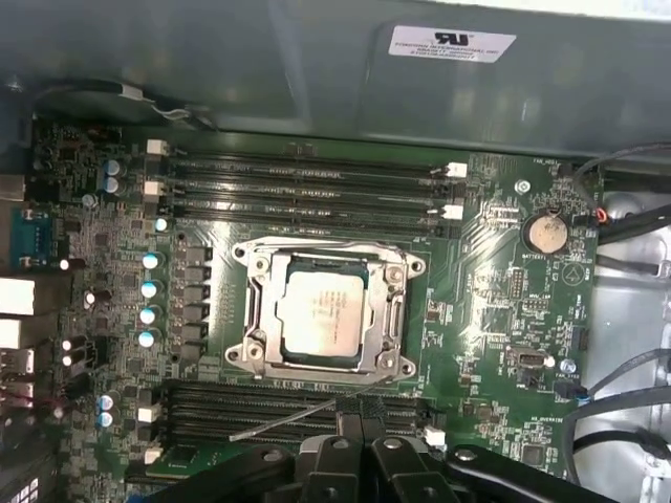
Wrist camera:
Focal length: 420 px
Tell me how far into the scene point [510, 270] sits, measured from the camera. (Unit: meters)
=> 0.225 m or so.
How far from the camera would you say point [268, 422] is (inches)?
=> 8.9 in or so.
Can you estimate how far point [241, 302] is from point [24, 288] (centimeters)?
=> Close to 10.2 cm.
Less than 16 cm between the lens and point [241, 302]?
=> no
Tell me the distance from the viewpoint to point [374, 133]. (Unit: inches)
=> Point [374, 133] sits about 8.3 in away.
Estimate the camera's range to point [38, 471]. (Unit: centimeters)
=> Depth: 22.0 cm.
